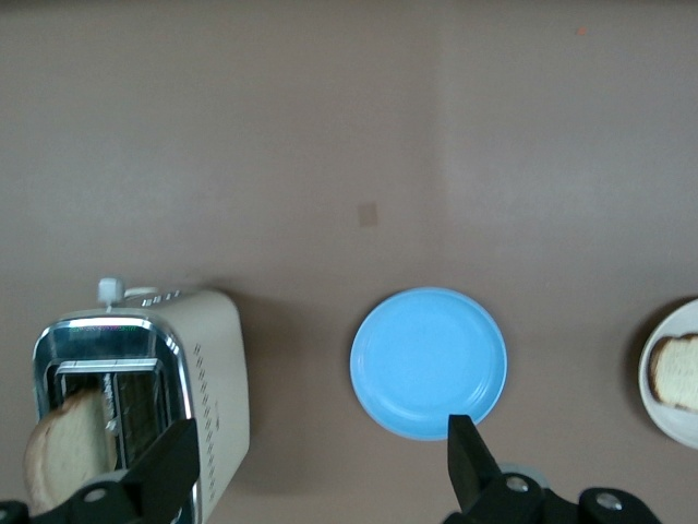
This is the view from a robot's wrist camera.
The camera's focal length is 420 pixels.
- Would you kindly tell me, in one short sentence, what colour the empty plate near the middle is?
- The empty plate is light blue.
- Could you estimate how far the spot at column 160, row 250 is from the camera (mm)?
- 568 mm.
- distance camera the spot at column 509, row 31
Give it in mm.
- 515 mm.
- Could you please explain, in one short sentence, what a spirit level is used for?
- A spirit level is used to check whether a surface is perfectly horizontal or vertical.
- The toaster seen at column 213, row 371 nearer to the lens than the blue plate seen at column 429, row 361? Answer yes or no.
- Yes.
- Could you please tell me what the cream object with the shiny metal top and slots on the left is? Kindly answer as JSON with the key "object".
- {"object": "toaster"}
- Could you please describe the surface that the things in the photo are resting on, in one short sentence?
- They are resting on a plain, smooth, greyish-beige surface.
